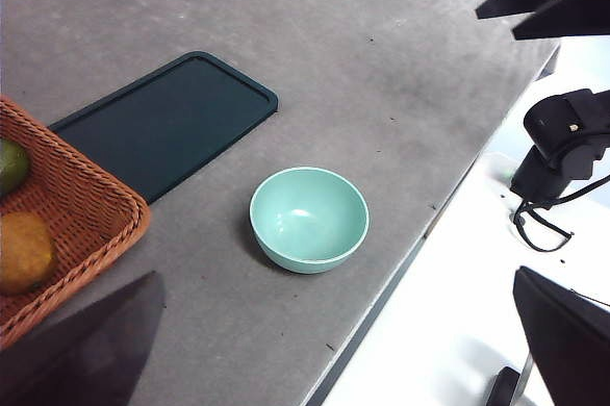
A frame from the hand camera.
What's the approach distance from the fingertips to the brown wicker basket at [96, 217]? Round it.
The brown wicker basket at [96, 217] is 31 centimetres ahead.
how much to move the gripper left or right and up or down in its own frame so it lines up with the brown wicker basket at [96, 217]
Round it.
To line the gripper up with the brown wicker basket at [96, 217] in its own frame, it should move 24 centimetres to the left and 13 centimetres down.
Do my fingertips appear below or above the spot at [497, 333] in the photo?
In the photo, the fingertips are above the spot at [497, 333].
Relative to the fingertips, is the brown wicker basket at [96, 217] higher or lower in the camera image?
The brown wicker basket at [96, 217] is higher in the camera image.
